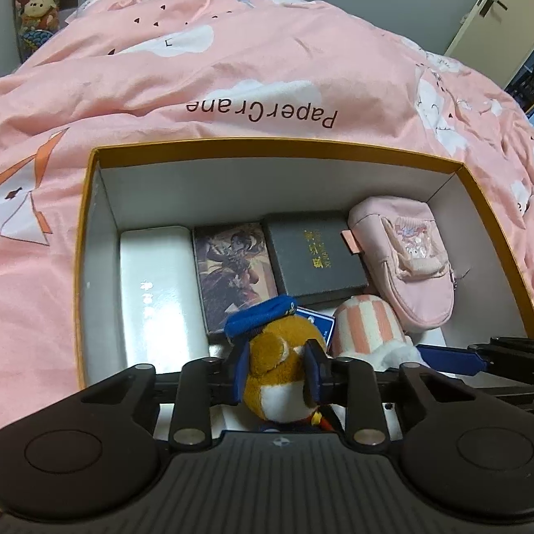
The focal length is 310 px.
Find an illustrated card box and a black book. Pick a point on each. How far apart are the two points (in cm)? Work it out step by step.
Illustrated card box: pixel (234, 270), depth ≈ 22.9 cm
Black book: pixel (316, 255), depth ≈ 24.2 cm
Difference in the image plane ≈ 6.3 cm
Depth difference = 24.2 − 22.9 = 1.3 cm
Total distance = √(difference in the image plane² + depth difference²) = √(6.3² + 1.3²) = 6.4 cm
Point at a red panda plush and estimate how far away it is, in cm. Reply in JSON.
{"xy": [275, 362], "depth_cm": 14.6}
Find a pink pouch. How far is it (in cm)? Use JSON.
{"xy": [407, 263], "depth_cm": 23.1}
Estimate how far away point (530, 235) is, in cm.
36.3
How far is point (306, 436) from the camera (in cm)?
6.3
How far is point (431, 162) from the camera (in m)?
0.23
